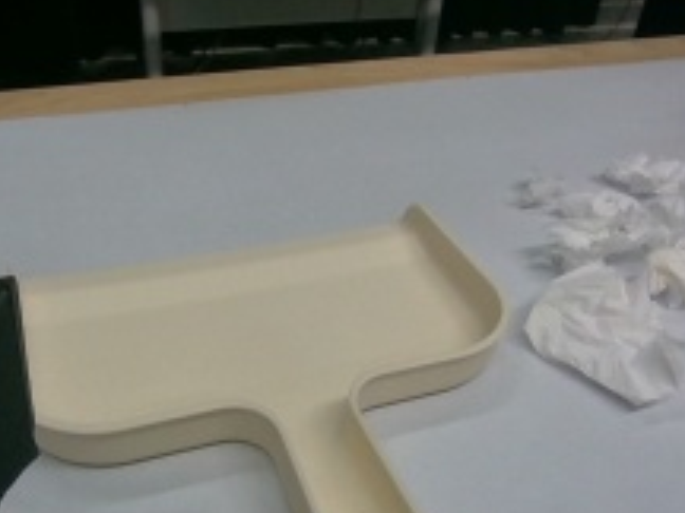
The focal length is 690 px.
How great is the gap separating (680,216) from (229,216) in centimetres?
21.6

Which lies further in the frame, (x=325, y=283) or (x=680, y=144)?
(x=680, y=144)

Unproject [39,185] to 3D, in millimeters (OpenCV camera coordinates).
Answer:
(-150, -35, 333)

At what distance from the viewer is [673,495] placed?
0.692 ft

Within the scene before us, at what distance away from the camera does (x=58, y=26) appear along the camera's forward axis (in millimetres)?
1600

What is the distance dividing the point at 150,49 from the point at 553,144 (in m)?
1.47

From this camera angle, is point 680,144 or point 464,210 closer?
point 464,210

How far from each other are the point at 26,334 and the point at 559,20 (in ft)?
8.86

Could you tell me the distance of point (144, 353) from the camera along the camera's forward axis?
0.24m

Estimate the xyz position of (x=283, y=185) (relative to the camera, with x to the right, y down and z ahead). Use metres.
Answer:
(-0.030, -0.036, 0.350)

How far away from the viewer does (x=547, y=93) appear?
478 mm

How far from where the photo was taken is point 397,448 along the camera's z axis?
0.714 ft

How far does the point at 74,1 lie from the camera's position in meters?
1.63

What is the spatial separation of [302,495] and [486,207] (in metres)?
0.20

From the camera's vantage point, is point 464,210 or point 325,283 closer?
point 325,283

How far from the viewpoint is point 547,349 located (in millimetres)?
260

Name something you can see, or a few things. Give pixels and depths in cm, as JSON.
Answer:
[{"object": "dustpan", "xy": [264, 353], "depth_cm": 24.7}]

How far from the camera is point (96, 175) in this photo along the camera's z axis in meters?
0.34
